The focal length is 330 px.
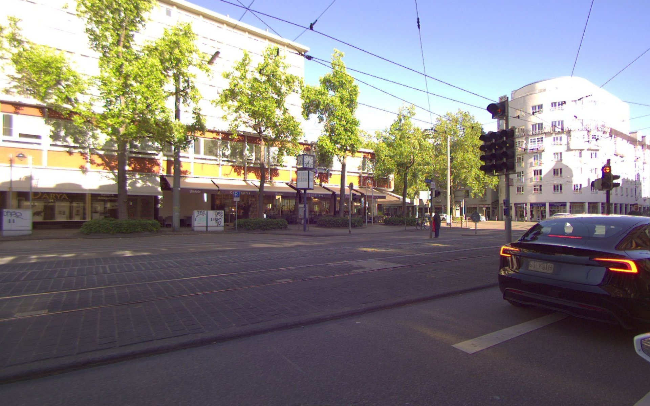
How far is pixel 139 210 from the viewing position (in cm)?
2651

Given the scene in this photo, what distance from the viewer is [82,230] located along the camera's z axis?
19.3 metres

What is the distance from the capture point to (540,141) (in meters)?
60.9

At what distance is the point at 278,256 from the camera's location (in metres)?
9.86

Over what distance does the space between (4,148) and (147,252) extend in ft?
58.2

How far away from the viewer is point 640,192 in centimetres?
7581

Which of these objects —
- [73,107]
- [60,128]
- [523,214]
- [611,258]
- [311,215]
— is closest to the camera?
[611,258]

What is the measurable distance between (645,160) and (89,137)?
108m

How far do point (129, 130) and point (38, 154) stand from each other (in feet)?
27.5

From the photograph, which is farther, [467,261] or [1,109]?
[1,109]

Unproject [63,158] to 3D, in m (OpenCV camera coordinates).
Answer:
(-17.52, -2.99, 22.10)

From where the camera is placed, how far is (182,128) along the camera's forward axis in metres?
20.1

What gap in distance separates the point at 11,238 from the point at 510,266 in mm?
21344

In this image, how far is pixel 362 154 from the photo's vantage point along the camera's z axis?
37.5 m

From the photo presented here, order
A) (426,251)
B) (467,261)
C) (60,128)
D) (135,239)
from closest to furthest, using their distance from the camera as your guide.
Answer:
(467,261) < (426,251) < (135,239) < (60,128)

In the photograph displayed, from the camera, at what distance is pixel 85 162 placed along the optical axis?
22776mm

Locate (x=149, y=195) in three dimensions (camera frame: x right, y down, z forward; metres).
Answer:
(-14.75, -0.82, 27.59)

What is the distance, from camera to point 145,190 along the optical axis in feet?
78.4

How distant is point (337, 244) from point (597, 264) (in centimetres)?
982

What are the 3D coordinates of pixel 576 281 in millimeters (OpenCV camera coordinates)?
(2888, 852, 3873)

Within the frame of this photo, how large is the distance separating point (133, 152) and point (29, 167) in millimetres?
6341

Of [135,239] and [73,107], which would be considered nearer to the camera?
[135,239]

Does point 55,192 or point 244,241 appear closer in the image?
point 244,241
